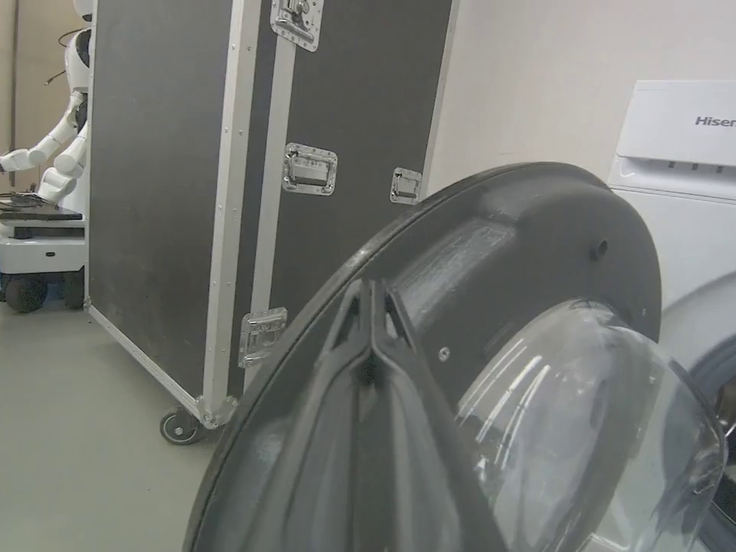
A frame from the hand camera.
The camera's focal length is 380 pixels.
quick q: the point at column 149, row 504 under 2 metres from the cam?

Yes.

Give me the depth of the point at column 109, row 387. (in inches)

Approximately 47.2 inches.

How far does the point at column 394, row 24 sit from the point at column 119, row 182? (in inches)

I'd say 33.0 inches.

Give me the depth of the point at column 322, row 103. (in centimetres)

That's 80.5 centimetres.

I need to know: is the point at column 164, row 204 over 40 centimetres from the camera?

Yes.

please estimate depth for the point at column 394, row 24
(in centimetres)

It's 90.2 centimetres away.

